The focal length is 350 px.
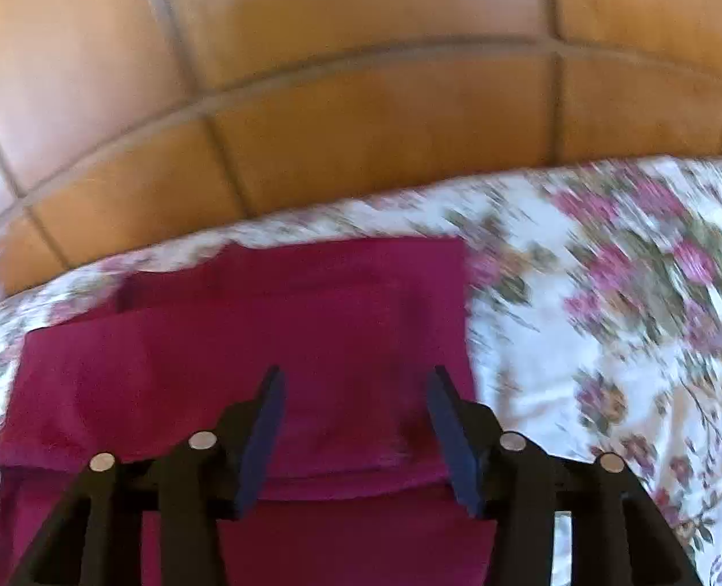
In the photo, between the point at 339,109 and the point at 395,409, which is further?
the point at 339,109

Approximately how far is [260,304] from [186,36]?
295 mm

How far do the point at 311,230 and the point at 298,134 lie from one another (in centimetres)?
12.4

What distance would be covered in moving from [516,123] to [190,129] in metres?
0.366

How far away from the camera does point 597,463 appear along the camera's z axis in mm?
65

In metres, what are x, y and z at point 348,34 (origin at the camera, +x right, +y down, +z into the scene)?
(-0.010, -0.248, 0.272)

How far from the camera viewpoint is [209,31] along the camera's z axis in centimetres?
25.6

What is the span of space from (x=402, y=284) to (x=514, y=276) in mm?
85

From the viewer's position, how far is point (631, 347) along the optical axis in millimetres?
178

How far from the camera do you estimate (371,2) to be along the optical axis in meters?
0.248

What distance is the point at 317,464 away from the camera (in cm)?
15.8

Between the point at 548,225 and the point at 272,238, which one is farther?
the point at 272,238

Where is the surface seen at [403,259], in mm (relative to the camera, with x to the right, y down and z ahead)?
(28, -22, 227)

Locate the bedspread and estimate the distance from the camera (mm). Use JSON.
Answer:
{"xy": [639, 317], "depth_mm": 190}

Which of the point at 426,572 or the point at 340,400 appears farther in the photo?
the point at 340,400

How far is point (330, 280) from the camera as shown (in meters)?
0.230

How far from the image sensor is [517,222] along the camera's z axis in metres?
0.267

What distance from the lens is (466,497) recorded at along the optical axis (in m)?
0.073
